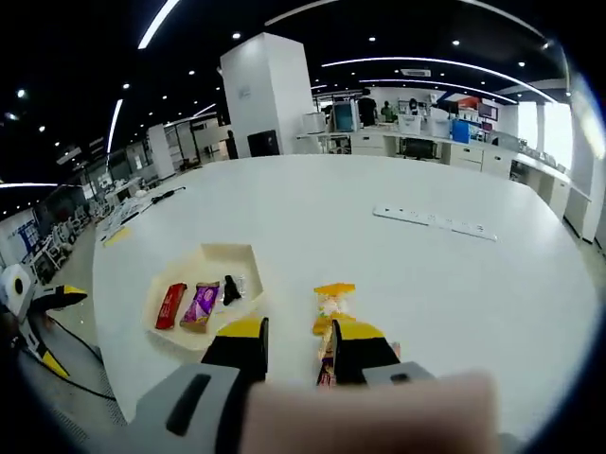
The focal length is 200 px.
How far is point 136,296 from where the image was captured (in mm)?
278

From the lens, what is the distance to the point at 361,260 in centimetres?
29.9

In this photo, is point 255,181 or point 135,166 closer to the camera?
point 255,181

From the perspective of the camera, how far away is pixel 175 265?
30.6cm

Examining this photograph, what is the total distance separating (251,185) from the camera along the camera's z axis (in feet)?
2.372

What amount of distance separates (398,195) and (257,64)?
2.960 metres

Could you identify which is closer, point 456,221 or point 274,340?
point 274,340

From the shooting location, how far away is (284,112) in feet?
8.296

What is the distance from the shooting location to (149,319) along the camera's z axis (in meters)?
0.206

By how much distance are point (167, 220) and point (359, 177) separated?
2.230 ft

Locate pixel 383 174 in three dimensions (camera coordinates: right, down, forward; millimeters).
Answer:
(292, -199, 639)

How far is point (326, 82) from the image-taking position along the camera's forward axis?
5227mm

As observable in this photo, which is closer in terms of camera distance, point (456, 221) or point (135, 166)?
point (456, 221)

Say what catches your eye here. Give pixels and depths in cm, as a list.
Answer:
- wide white desk [398,254]: 29.4 cm
- shallow beige hexagonal tray [231,260]: 32.5 cm

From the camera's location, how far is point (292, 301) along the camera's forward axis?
9.88 inches

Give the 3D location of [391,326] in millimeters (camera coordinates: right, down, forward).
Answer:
(103, 109, 192)

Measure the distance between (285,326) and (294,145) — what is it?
298.4 cm

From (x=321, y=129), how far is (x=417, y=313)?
103.38 inches
